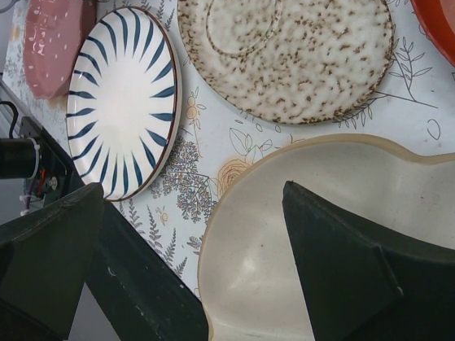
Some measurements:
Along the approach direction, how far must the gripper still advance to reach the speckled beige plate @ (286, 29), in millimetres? 119 millimeters.
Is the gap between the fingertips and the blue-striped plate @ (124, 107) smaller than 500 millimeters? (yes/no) Yes.
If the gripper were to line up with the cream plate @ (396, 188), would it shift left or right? Right.
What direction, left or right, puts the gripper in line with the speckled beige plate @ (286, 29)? Right.
